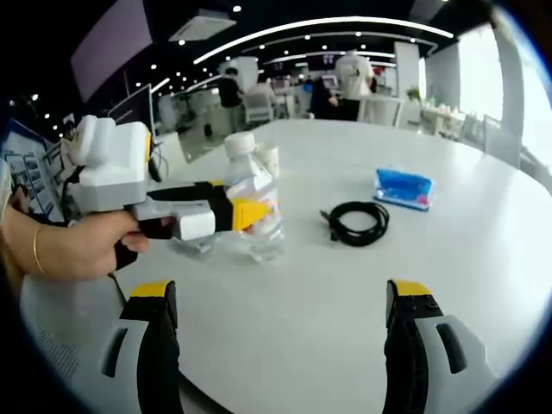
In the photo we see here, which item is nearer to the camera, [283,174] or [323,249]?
[323,249]

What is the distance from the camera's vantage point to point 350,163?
1.562 ft

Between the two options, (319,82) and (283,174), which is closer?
(283,174)

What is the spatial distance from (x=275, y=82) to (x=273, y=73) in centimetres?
18.2

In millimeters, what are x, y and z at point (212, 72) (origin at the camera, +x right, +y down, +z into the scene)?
(-1915, -3739, 3995)

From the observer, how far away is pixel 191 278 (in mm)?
239

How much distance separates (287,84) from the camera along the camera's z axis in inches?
113.53

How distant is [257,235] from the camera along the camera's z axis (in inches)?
8.42

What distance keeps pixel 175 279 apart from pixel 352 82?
2.622 meters

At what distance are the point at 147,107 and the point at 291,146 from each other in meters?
0.589

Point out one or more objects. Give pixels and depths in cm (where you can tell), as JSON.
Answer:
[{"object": "white table", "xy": [345, 302], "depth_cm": 18.5}, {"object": "coiled black cable", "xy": [358, 222]}]

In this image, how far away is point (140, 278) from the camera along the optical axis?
0.775 ft

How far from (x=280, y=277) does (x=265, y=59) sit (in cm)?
582.2

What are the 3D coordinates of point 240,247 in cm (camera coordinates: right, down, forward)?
(-6.3, 7.1, 28.1)

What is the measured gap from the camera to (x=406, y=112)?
10.524ft

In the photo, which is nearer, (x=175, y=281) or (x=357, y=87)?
(x=175, y=281)

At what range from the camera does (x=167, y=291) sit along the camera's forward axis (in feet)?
0.273

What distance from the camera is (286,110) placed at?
332.2 cm
